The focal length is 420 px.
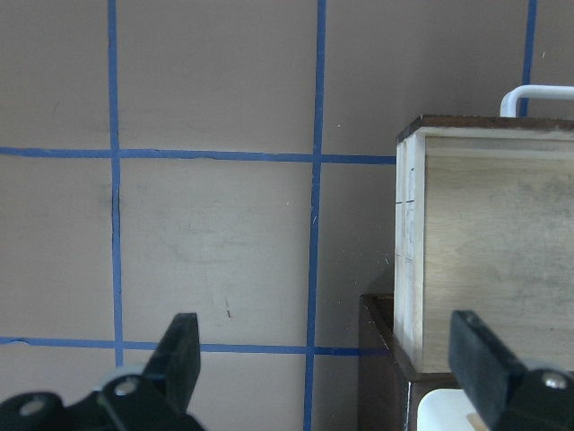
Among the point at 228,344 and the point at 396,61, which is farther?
the point at 228,344

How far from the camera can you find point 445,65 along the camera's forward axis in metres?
0.480

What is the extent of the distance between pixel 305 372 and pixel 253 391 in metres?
0.069

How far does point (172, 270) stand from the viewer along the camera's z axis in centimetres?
50.4

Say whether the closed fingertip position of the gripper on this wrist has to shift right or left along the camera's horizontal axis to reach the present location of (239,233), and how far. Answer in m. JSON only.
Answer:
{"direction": "left", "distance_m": 0.076}

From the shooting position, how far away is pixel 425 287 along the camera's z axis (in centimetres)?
38.6

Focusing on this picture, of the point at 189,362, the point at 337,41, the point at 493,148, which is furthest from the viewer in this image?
the point at 337,41

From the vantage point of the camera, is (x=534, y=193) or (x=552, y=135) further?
(x=534, y=193)

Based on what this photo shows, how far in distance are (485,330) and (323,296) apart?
0.388 metres

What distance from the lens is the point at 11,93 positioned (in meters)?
0.483

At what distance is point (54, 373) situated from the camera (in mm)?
519

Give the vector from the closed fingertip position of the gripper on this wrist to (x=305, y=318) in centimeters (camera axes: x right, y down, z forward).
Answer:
(0.2, 8.8, 35.1)

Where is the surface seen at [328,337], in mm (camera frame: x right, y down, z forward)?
(42, 150, 512)

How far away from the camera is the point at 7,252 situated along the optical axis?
0.503 meters

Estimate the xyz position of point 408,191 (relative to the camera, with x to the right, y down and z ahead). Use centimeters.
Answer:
(9.6, -1.9, 35.2)

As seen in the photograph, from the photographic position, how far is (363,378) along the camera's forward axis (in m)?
0.472

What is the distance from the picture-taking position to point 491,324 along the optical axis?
387 mm

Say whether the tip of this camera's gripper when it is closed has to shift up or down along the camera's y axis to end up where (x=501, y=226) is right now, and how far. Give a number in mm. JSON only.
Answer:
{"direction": "up", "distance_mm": 27}

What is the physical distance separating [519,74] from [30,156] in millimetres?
577

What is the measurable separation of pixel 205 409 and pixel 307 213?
10.90 inches

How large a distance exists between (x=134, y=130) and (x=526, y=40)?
18.24 inches

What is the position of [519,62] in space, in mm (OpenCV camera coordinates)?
(259, -175, 480)

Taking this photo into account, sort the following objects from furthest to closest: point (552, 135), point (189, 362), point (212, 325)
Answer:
point (212, 325), point (552, 135), point (189, 362)

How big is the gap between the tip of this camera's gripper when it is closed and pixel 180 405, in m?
0.061

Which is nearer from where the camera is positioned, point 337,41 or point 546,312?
point 546,312

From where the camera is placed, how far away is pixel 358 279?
19.87 inches

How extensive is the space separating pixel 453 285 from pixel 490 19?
31.0 centimetres
